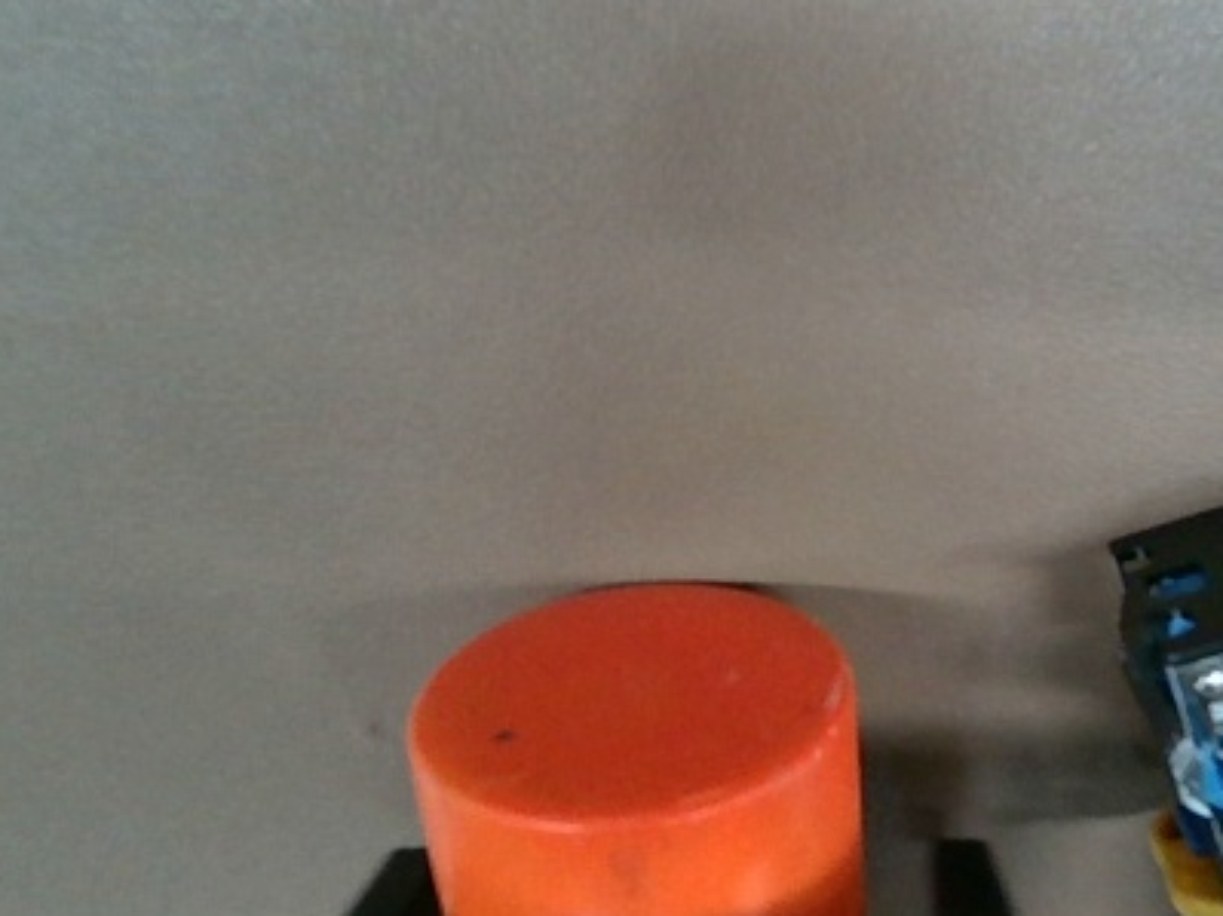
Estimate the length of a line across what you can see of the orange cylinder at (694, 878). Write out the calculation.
Physical size ~ 4.3 cm
Opposite edges: (438, 887), (866, 873)
Size in pixels = sqrt((866 - 438)**2 + (887 - 873)**2) = 428 px
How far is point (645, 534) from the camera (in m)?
0.14
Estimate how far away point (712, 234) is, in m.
0.13
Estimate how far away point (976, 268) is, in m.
0.13
